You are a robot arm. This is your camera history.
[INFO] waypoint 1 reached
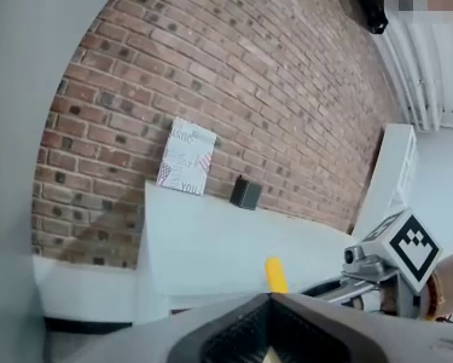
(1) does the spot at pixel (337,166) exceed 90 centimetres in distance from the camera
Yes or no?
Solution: Yes.
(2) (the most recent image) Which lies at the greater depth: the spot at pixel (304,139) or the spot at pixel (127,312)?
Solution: spot at pixel (304,139)
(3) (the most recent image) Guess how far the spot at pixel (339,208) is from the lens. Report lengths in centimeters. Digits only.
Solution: 135.7
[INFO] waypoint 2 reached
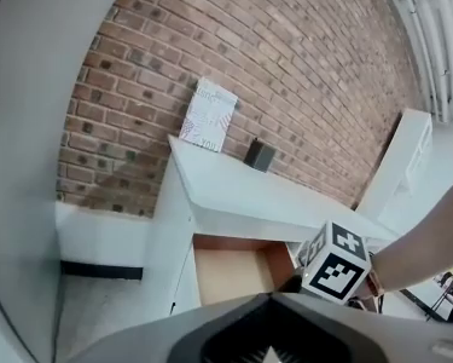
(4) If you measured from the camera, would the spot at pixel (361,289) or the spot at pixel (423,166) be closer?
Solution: spot at pixel (361,289)
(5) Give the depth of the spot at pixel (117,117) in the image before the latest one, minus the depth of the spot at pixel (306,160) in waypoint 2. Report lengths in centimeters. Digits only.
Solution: -48.0
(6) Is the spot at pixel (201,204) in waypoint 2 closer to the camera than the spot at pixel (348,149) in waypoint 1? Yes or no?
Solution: Yes.
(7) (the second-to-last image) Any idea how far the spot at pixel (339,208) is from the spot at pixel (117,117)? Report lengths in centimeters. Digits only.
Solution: 159.5
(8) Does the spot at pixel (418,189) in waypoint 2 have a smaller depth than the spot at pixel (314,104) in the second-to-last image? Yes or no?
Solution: No.
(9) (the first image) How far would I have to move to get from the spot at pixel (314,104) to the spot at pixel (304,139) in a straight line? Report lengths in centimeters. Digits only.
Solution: 23.0
